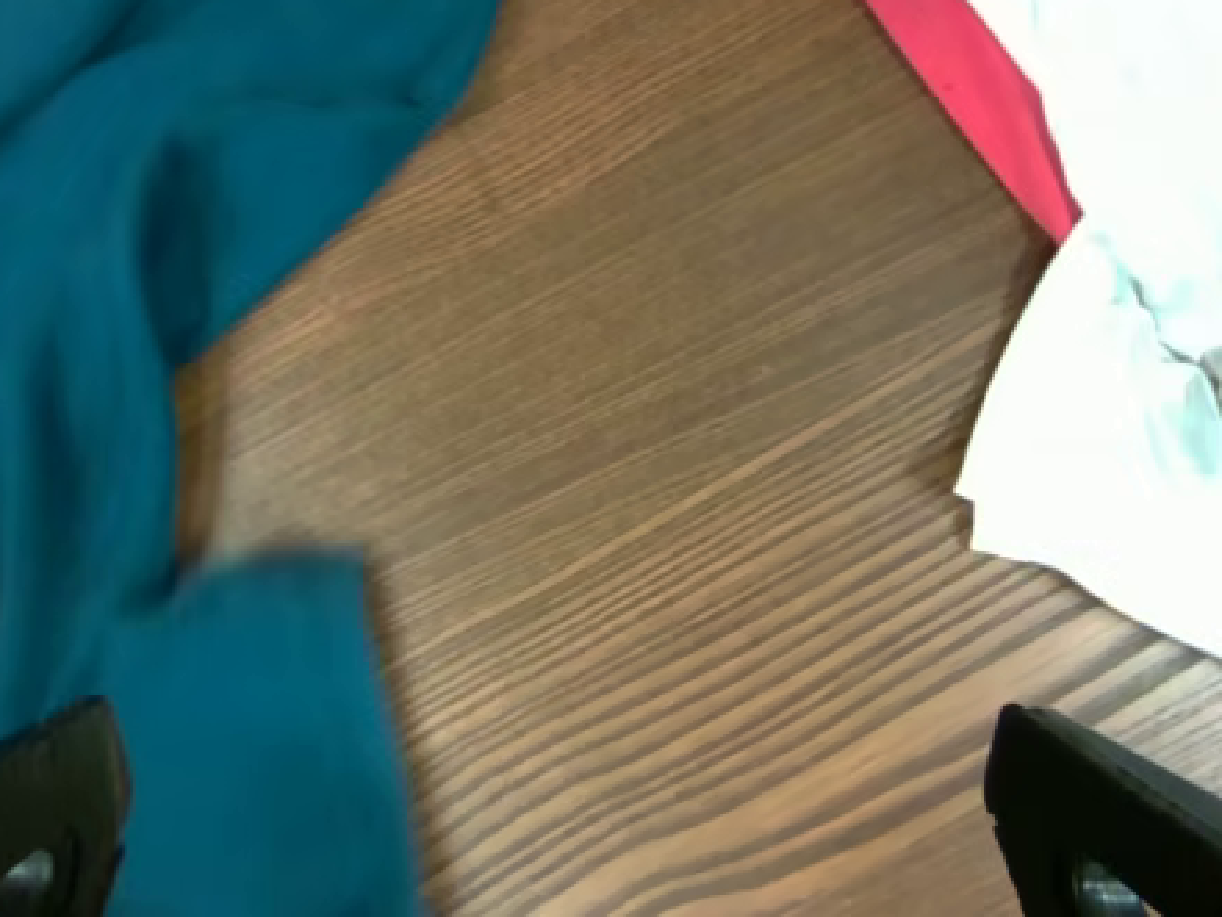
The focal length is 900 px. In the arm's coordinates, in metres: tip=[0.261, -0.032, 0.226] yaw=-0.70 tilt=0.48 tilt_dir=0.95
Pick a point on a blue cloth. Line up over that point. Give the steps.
Blue cloth: at (59, 117)
Spot straight below the gripper: (606, 545)
Offset right in the picture ≈ -0.217 m
Offset up in the picture ≈ 0.164 m
Picture right, in the arm's axes = (cos(yaw), sin(yaw)) = (cos(-0.70), sin(-0.70)) = (0.765, -0.644)
Picture up, in the arm's axes = (-sin(yaw), cos(yaw)) = (0.644, 0.765)
Move = offset right × picture right + offset up × picture up = -0.217 × (0.765, -0.644) + 0.164 × (0.644, 0.765) = (-0.060, 0.265) m
Target = tip + move = (0.261, -0.032) + (-0.060, 0.265) = (0.201, 0.233) m
Length of the move = √((-0.060)² + 0.265²) = 0.272 m
Lined up before moving (within 0.02 m)? 0.272 ≥ 0.02, so no
